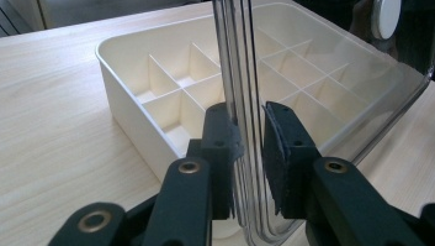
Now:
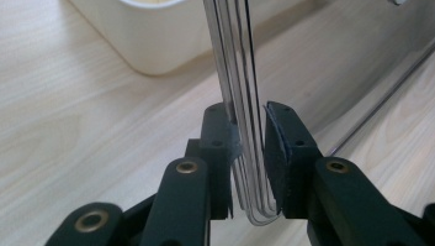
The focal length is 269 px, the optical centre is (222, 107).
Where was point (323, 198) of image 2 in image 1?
on the gripper
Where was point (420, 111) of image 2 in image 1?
out of view
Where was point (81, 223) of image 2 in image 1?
on the gripper
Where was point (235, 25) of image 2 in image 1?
moved
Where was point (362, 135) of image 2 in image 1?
out of view
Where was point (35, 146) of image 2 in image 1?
out of view
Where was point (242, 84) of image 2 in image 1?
moved
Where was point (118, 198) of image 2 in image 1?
out of view
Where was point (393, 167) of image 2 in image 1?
out of view
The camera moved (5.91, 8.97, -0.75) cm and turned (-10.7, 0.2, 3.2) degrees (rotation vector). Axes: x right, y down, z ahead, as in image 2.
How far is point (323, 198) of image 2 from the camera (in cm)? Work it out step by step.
In image 1: it moves with the camera, so can't triangulate
Depth by eye ≈ 6.6 cm
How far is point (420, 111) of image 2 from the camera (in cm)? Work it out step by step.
In image 1: out of view, so can't triangulate
Depth by eye ≈ 26.9 cm
